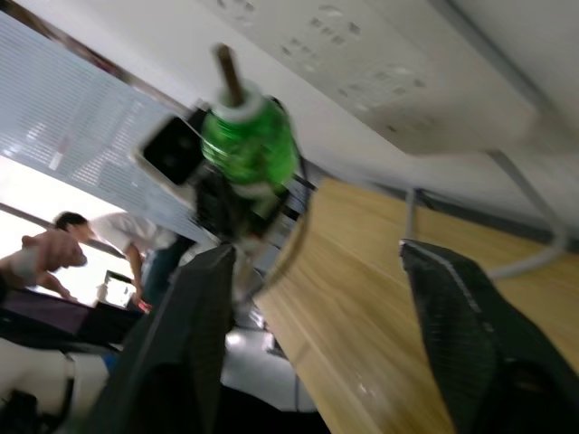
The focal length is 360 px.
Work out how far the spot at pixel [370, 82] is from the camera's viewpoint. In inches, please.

7.1 inches

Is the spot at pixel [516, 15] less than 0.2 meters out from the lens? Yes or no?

yes

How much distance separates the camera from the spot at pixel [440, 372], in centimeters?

8.1 centimeters

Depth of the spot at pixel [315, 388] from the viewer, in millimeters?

464 millimeters

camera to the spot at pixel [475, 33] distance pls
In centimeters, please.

15.1 centimeters

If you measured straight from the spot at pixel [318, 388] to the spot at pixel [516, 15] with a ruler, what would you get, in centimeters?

44.7 centimeters

